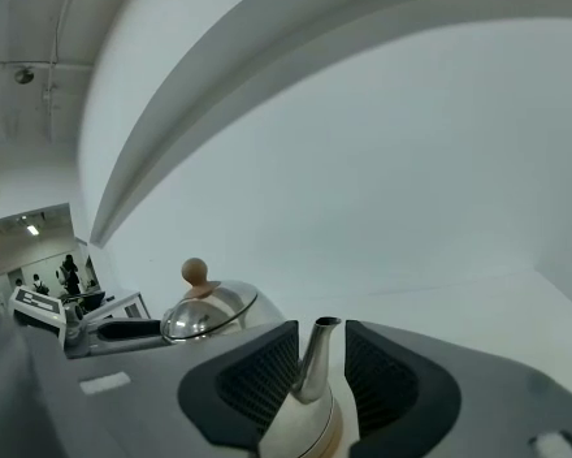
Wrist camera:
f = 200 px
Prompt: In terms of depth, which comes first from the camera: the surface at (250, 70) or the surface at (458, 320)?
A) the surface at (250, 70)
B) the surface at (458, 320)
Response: B) the surface at (458, 320)

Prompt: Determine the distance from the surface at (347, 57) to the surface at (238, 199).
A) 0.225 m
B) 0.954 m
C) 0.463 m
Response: C) 0.463 m

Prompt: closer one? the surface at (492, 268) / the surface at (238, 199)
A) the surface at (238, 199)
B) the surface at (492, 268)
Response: B) the surface at (492, 268)

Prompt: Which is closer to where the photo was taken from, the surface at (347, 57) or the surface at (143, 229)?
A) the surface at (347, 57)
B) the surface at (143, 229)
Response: A) the surface at (347, 57)

